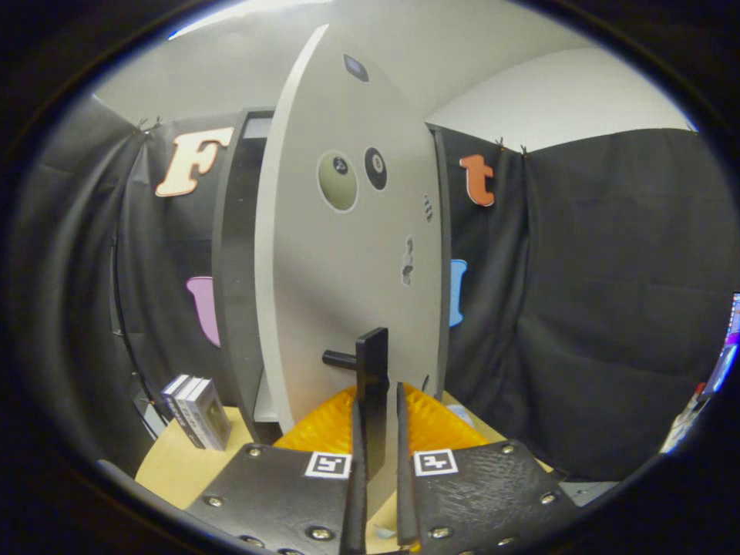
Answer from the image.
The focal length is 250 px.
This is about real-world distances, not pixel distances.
### Now find how far the spot at (501, 369) is from the spot at (529, 299).
I'd say 43.4cm.

### What's the distance from my viewpoint to the spot at (529, 299)?
I'd say 100.8cm.

### I want to know how far the spot at (526, 287) is from the camera.
The spot at (526, 287) sits about 103.0cm away.

### Camera distance of the spot at (492, 280)?
Maybe 99.3cm.

### If I'm looking through this camera, how far away is the spot at (307, 447)?
It's about 7.5cm away.

### hey which is further back, the spot at (248, 124) or the spot at (501, 369)
The spot at (501, 369) is farther.

### How far off is the spot at (307, 447) from the spot at (248, 124)?
Just about 49.9cm.

